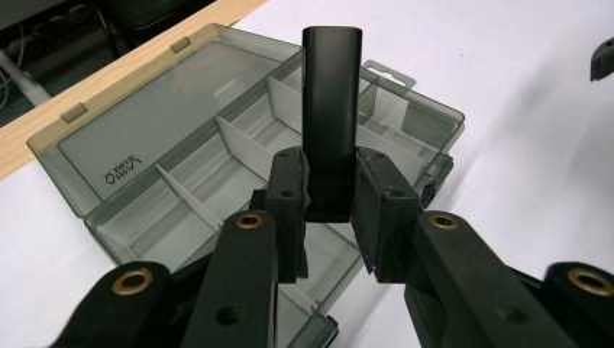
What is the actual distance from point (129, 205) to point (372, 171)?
0.171 metres

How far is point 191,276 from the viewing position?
0.067 m

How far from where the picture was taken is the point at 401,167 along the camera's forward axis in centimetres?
18.7

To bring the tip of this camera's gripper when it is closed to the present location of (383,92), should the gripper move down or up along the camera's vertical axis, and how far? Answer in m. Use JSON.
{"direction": "up", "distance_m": 0.061}

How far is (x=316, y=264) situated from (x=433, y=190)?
0.082 meters

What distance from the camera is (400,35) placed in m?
0.313

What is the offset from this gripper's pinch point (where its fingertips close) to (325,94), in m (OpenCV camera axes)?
(-0.005, -0.025, -0.022)

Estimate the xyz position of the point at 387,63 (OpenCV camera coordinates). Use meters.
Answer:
(0.075, -0.103, 0.292)

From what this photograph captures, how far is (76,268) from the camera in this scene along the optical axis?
200mm

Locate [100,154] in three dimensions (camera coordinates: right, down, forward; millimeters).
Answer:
(-165, -16, 249)

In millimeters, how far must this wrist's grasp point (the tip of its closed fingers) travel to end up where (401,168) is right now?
90

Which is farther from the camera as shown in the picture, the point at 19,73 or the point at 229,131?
the point at 19,73

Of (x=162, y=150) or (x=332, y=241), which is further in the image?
(x=162, y=150)

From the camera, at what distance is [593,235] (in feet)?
0.622

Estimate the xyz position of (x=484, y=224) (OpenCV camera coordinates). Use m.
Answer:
(0.113, 0.032, 0.198)

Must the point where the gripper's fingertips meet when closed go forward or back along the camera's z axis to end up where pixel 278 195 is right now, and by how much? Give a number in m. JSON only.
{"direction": "back", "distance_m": 0.035}

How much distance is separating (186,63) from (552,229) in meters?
0.328

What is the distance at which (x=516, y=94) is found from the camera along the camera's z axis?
0.259 meters

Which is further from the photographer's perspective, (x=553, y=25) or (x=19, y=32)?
(x=19, y=32)

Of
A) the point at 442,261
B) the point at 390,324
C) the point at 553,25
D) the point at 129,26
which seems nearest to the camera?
the point at 442,261

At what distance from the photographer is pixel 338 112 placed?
91 mm

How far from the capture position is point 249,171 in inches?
9.11

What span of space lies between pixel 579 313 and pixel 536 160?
209 millimetres

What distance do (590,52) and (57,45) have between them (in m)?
1.959

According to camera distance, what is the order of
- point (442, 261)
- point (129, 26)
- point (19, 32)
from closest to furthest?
point (442, 261)
point (129, 26)
point (19, 32)

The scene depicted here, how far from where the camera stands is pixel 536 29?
306 millimetres

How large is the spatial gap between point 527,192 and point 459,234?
182 millimetres
